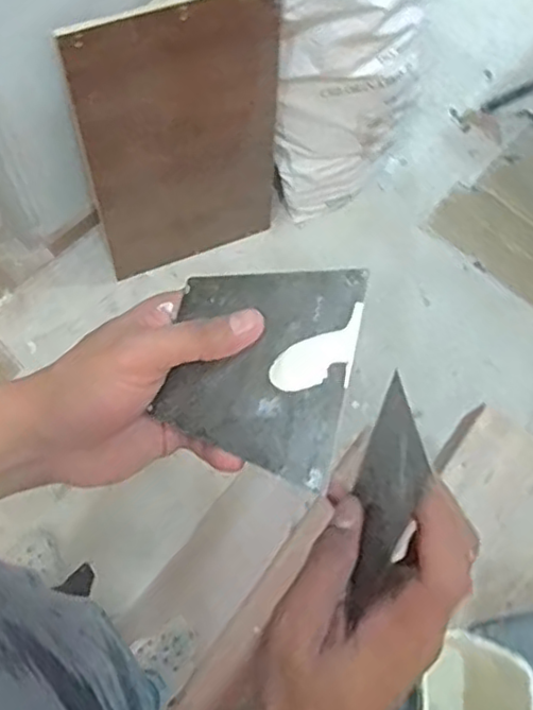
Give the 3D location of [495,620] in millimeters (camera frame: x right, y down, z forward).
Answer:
(278, 315, 951)

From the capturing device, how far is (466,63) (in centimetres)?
184.9

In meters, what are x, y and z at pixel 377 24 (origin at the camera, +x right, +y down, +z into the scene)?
(0.210, -0.618, 1.193)

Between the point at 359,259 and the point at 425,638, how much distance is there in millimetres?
1370

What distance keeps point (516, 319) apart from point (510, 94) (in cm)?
66.4

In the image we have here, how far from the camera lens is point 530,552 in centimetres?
97.0

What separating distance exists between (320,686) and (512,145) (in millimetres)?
1706

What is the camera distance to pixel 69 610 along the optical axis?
443 mm

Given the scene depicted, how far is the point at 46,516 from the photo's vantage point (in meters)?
1.440

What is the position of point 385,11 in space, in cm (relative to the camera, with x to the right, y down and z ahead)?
(22.1, -63.0, 116.3)

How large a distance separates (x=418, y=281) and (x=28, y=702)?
4.678 feet

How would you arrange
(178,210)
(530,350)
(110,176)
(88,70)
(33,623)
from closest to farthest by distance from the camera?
(33,623) < (88,70) < (110,176) < (178,210) < (530,350)

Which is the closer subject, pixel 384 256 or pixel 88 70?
pixel 88 70

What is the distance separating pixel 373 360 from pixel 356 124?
529 millimetres

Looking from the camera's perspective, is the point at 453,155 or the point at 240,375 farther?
the point at 453,155

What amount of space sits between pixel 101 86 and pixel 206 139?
251 millimetres

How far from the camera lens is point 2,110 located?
1.086 meters

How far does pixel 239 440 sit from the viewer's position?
337mm

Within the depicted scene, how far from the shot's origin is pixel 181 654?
1.330 metres

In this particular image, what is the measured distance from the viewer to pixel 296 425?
0.334 m

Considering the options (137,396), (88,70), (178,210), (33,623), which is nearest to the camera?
(137,396)

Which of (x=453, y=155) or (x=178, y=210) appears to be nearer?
(x=178, y=210)

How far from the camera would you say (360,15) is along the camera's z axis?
1.164 metres
